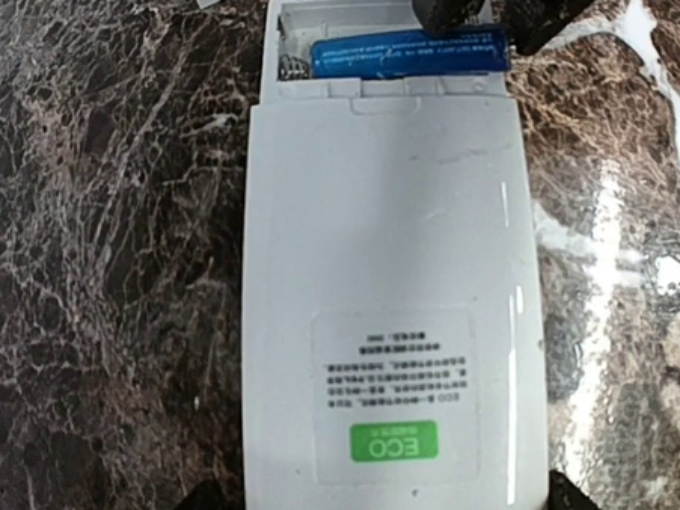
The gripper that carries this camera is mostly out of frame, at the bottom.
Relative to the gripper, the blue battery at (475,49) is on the right.
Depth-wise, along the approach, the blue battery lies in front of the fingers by 4.2 centimetres.
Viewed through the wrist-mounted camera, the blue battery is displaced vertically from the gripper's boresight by 8.0 centimetres up.
